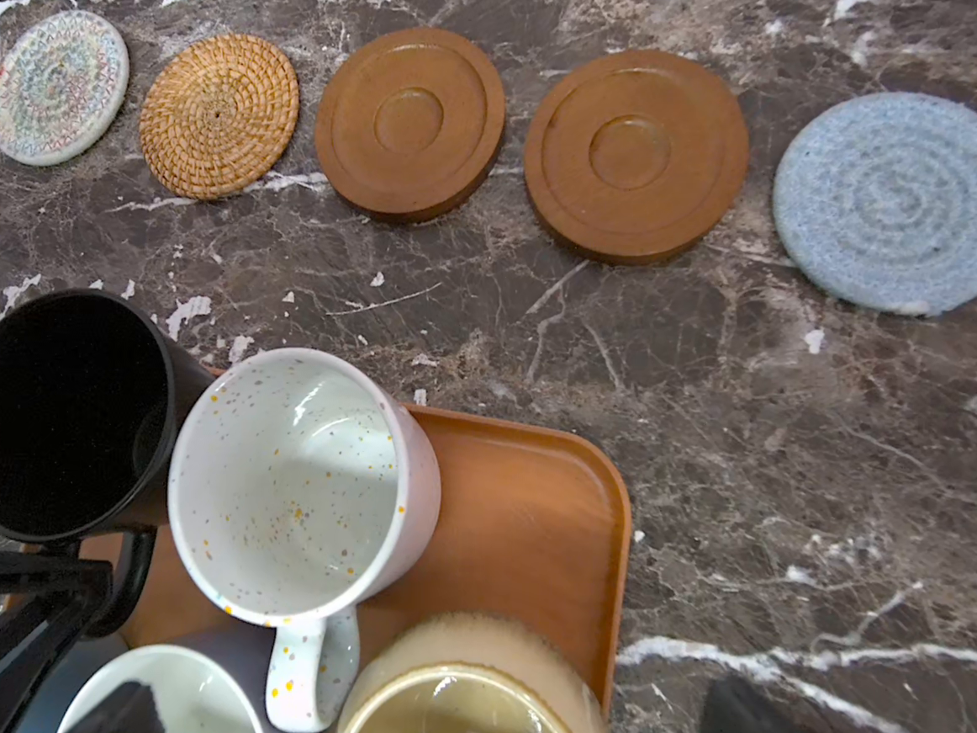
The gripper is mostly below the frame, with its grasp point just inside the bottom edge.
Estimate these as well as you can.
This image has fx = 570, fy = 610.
- In the wrist camera's image, what's the vertical gap between the tan rattan coaster @ x=221, y=102 and the gripper's pointing direction (inches)? Format: JSON Use signs: + is up.
- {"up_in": 3.1}
- how far left or right do the fingers have to go to be in line with the black mug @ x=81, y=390
Answer in inches. Format: JSON Use signs: + is left.
- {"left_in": 6.3}
- my fingertips and the tray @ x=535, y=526: how far apart (inches)? Format: JSON
- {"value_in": 7.2}
- The distance from the gripper fingertips to the whitish woven coaster @ x=64, y=74 is what (inches)? Format: JSON
- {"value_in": 17.6}
- how far is the tan rattan coaster @ x=221, y=102 off the gripper centerline, left or right (inches)? Format: JSON Count left as positive.
- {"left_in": 4.8}
